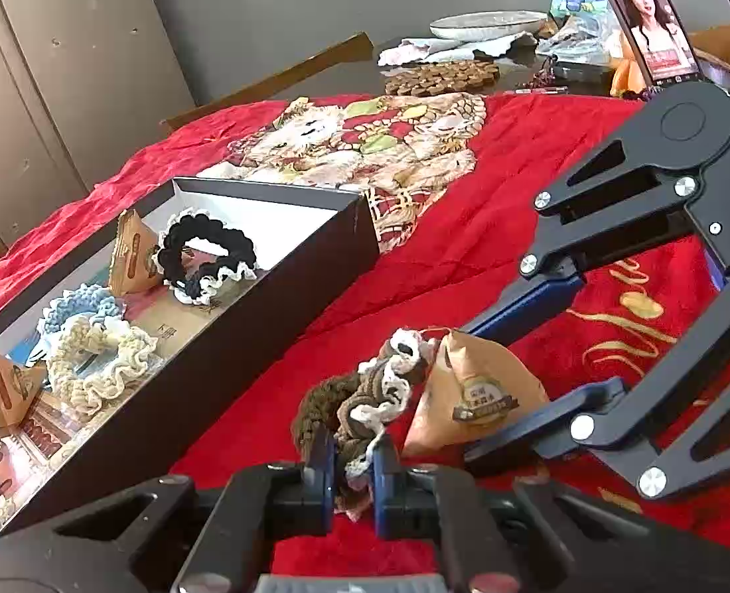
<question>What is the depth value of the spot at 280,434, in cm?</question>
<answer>20.7 centimetres.</answer>
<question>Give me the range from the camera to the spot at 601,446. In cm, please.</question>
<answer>12.3 centimetres.</answer>
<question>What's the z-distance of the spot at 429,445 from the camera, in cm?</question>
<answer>16.1 centimetres.</answer>
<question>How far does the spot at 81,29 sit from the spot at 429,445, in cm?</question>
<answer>155.7 centimetres.</answer>
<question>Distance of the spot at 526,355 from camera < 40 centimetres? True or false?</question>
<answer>True.</answer>
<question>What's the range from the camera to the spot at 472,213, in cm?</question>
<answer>30.5 centimetres.</answer>
